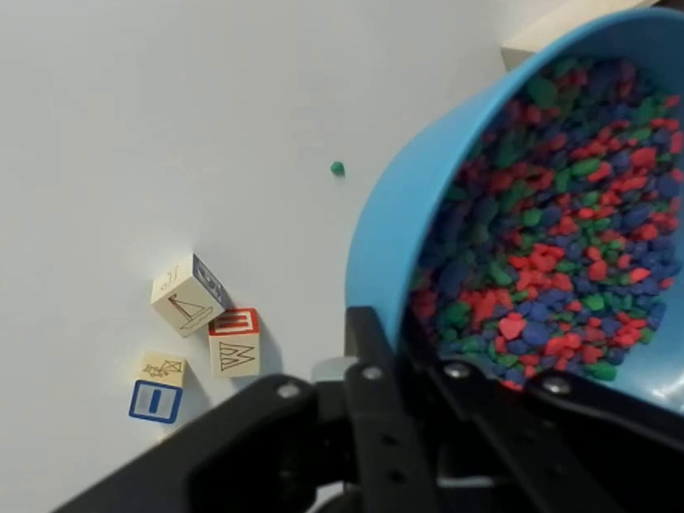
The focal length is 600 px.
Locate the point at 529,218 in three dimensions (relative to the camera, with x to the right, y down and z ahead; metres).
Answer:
(0.064, -0.013, 0.218)

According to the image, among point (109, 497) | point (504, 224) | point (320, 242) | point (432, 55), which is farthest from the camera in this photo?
point (320, 242)

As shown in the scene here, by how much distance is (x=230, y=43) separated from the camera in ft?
1.01

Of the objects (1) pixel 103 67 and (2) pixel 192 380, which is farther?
(2) pixel 192 380

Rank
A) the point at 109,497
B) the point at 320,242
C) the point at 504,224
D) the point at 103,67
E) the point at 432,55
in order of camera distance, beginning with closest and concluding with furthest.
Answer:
the point at 109,497
the point at 504,224
the point at 103,67
the point at 432,55
the point at 320,242

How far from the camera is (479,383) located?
12.7 centimetres

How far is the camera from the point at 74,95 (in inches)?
11.90

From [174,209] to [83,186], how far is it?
5.1 cm

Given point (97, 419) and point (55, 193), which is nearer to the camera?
point (55, 193)

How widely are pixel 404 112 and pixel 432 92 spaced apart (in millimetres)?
18

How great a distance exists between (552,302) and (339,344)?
19.3 centimetres

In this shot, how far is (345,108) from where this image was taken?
1.094 ft

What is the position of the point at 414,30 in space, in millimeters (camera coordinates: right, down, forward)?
(37, -117, 323)

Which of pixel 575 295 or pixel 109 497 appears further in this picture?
pixel 575 295

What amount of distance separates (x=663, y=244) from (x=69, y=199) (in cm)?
28.4

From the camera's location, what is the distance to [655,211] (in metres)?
0.23

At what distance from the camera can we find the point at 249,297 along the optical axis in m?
0.37

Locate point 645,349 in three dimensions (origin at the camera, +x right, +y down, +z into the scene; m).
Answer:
(0.115, 0.036, 0.243)

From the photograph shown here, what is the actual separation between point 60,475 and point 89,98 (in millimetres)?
269

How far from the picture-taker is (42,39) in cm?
28.9

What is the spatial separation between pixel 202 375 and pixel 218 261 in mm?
84

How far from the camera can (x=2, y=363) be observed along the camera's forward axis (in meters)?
0.36

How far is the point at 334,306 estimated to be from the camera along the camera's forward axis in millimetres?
386
